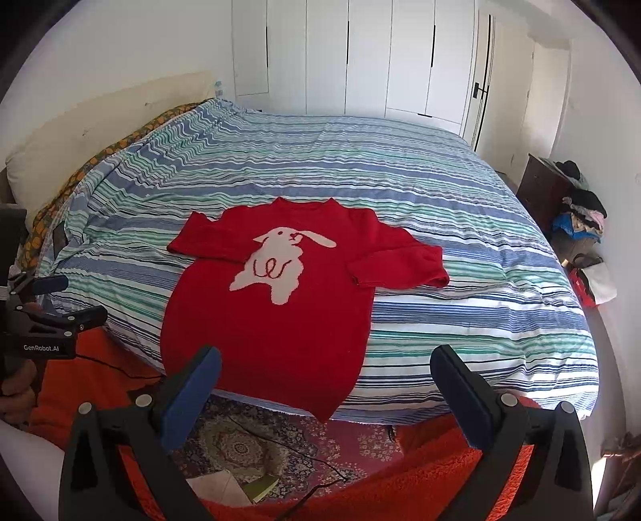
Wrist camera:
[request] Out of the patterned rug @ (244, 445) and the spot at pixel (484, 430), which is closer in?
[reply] the spot at pixel (484, 430)
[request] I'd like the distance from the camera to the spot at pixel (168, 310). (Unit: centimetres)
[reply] approximately 36.9cm
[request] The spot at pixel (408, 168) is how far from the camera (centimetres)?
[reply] approximately 80.4cm
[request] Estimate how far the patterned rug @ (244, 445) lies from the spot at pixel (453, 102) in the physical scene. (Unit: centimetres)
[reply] approximately 287.9cm
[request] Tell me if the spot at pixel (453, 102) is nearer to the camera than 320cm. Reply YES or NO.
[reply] YES
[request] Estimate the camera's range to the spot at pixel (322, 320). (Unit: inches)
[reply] approximately 14.0in
